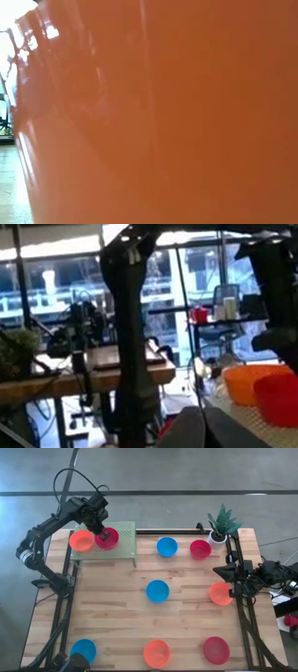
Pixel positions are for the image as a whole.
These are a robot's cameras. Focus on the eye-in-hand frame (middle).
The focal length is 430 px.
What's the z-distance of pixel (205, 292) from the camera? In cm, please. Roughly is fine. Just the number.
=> 471
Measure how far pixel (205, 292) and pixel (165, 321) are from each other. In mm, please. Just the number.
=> 569
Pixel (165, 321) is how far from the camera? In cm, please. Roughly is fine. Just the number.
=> 454
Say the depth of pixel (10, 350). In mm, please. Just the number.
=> 2014
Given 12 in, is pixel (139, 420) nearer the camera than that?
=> No
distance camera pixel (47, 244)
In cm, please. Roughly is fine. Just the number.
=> 463
